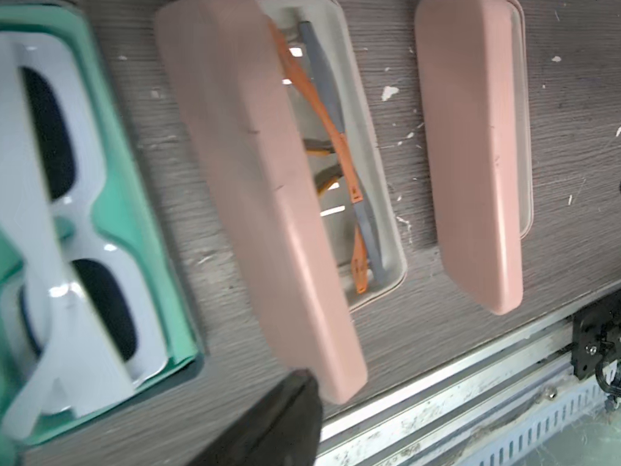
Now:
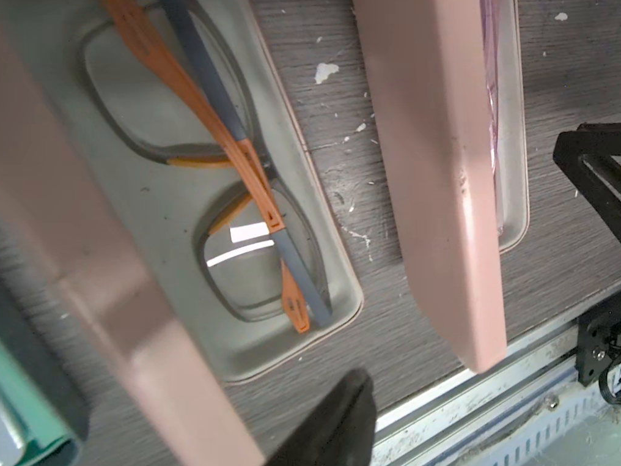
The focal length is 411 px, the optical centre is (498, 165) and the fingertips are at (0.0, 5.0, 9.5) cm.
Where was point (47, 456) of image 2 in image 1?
[181, 370]
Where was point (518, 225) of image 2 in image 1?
[524, 221]
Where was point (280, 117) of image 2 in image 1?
[361, 123]
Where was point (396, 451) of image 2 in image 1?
[420, 420]
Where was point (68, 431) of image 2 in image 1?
[196, 352]
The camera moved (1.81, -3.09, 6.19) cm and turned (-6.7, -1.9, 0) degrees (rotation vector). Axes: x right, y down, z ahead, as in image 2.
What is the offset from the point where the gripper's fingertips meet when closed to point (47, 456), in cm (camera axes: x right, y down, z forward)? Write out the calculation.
In image 1: (181, 370)
Lens distortion: small
Corrected for the turn = (181, 370) rotated by (6.7, 1.9, 0) degrees = (217, 309)
Parallax in x = 217 - 47 = 170 px
Pixels from centre = 217 - 498 = -281 px
Depth = (focal length * move right - pixels from centre * move ahead) / parallax = (411 * 1.81 - (-281) * 6.19) / 170 = (743.91 - (-1739.39)) / 170 = 2483.3 / 170 = 14.6 cm
Right of the camera: about -16.1 cm
Down from the camera: about 9.7 cm
From the fingertips = (right, down, depth) - fingertips = (-16.1, 9.7, 14.6) - (0.0, 5.0, 9.5) = (-16.1, 4.7, 5.1) cm
Between the fingers? no
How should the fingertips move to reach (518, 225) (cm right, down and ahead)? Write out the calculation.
In image 1: (524, 221)
Lens distortion: small
Corrected for the turn = (524, 221) rotated by (6.7, 1.9, 0) degrees = (537, 173)
Parallax in y = 173 - 225 = -52 px
Pixels from centre = 173 - 165 = 8 px
Depth = (focal length * move down - pixels from centre * move ahead) / parallax = (411 * (-3.09) - 8 * 6.19) / (-52) = (-1269.99 - 49.52) / (-52) = -1319.51 / (-52) = 25.4 cm
Right of the camera: about 1.3 cm
Down from the camera: about 3.5 cm
From the fingertips = (right, down, depth) - fingertips = (1.3, 3.5, 25.4) - (0.0, 5.0, 9.5) = (1.3, -1.5, 15.9) cm
Between the fingers? no
